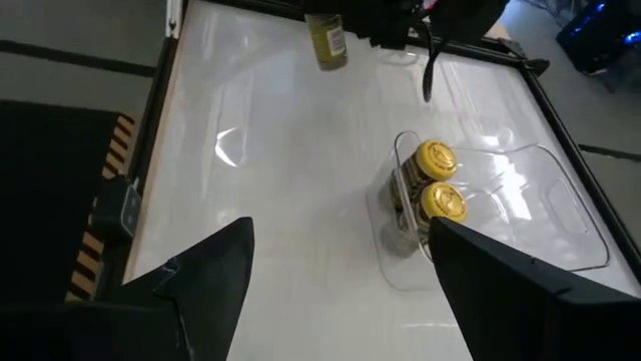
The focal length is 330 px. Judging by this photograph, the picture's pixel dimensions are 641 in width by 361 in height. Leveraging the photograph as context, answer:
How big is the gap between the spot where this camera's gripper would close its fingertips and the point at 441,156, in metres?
0.290

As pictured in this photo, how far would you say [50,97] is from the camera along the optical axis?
4.317ft

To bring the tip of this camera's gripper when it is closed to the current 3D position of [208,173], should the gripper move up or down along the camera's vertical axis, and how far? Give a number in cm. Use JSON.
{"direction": "up", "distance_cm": 2.7}

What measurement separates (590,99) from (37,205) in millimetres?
3722

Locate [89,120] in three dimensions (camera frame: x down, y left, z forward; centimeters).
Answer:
(-23.8, 90.7, 129.0)

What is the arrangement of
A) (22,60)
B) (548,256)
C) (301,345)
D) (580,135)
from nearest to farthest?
(301,345) → (548,256) → (22,60) → (580,135)

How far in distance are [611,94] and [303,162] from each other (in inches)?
144.50

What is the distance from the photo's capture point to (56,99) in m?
1.320

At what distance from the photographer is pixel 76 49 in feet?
4.851

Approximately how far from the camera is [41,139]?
1.198 m

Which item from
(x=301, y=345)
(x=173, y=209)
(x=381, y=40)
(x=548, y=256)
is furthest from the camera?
(x=548, y=256)

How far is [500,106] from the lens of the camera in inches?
25.95

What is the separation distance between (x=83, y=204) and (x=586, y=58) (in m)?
3.883

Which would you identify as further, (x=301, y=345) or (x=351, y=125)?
(x=351, y=125)

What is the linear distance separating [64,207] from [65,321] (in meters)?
1.349

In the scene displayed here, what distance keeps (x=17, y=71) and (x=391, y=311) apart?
1742 mm

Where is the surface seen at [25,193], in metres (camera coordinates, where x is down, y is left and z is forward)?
(0.041, 0.980, 1.087)

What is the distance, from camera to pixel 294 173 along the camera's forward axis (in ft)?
1.443

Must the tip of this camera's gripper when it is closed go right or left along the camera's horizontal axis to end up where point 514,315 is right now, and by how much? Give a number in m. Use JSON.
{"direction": "right", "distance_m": 0.033}

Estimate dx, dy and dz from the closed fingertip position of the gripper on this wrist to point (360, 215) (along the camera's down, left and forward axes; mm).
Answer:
(27, -45, 326)

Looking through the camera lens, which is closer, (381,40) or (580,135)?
(381,40)

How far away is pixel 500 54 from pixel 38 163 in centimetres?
148.0

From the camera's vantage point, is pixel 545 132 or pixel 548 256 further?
pixel 545 132

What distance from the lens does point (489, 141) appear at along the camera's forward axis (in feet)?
1.941

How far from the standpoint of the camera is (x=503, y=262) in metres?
0.075

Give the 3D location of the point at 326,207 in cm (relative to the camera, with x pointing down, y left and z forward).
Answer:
(3.4, -1.0, 42.7)

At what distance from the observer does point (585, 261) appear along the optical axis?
1.659ft
